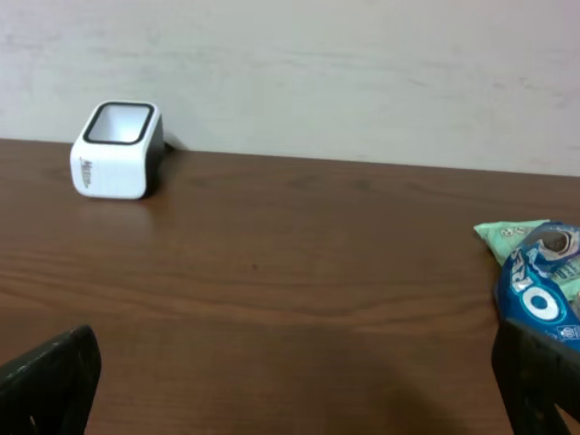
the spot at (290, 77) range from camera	0.553 m
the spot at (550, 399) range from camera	0.078 m
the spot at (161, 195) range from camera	0.491 m
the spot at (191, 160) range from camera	0.585 m
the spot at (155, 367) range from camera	0.279 m
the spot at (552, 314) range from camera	0.299 m
